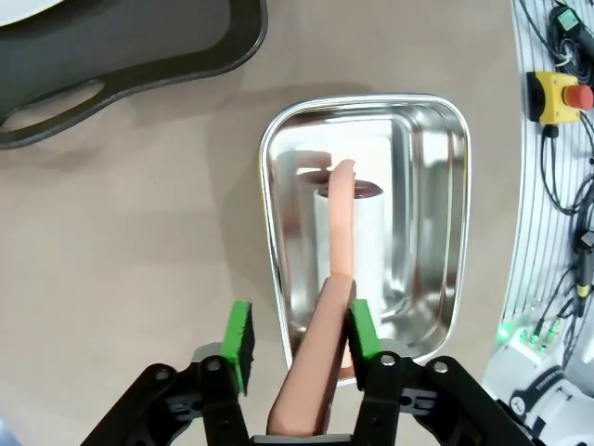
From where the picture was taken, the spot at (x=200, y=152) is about 0.208 meters away.
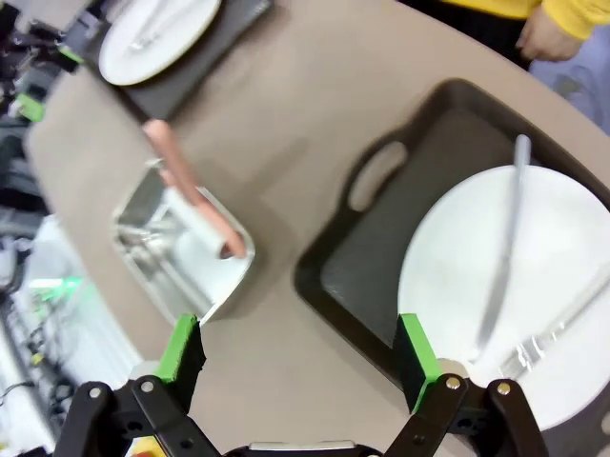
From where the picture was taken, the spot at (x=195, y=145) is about 0.435 meters away.
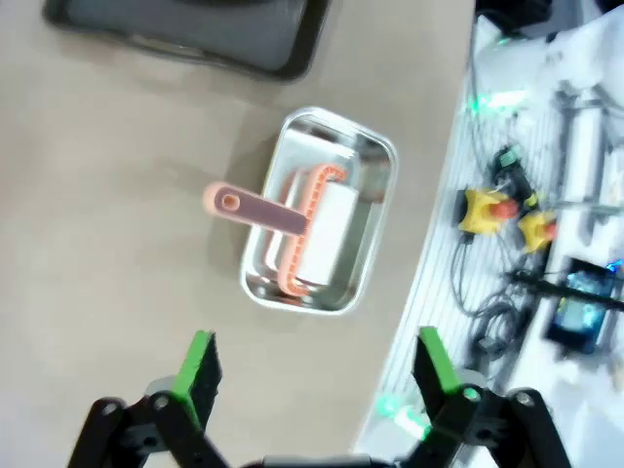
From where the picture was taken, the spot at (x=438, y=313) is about 0.695 meters away.
